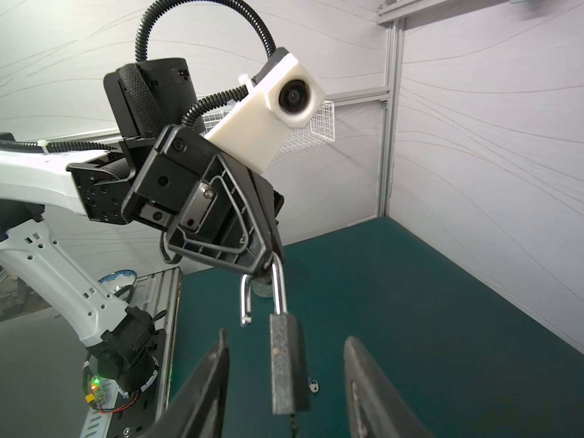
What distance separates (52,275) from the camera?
0.349 metres

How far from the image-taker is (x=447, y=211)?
0.673 meters

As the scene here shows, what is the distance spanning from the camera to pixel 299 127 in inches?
6.69

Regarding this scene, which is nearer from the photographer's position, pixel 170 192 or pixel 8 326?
pixel 170 192

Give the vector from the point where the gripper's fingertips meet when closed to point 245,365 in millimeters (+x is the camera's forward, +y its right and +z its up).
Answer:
(394, -88, -220)

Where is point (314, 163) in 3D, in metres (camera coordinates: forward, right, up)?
(0.763, 0.069, 0.163)

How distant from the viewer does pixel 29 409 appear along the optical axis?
452 mm

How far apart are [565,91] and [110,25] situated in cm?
83.7

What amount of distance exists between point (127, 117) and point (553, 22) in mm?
619

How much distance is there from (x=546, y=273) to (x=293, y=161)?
604 mm

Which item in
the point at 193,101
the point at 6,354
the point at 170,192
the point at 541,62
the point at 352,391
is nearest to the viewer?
the point at 352,391

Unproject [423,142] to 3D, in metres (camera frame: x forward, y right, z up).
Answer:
(0.690, 0.365, 0.200)

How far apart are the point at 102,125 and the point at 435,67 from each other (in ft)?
2.625

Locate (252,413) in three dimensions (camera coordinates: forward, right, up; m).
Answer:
(0.421, -0.066, -0.304)

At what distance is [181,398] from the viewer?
0.226ft

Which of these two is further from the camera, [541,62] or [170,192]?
[541,62]

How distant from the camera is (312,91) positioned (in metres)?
0.159

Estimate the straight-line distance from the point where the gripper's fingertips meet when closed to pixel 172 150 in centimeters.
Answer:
11.6

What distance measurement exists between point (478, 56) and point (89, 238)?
1.004 meters

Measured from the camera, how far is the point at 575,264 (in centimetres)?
44.3

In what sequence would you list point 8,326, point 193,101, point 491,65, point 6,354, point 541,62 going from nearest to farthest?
point 193,101, point 541,62, point 491,65, point 6,354, point 8,326

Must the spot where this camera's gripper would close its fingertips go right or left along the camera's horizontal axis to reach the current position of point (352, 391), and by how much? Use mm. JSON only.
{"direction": "right", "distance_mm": 21}

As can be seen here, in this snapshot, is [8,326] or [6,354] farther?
[8,326]

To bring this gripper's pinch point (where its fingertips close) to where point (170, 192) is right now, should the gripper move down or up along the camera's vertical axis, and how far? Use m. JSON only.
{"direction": "up", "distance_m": 0.063}

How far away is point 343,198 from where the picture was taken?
0.850 meters

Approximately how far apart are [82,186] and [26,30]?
1.631 ft

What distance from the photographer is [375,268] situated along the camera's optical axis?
68.5 centimetres
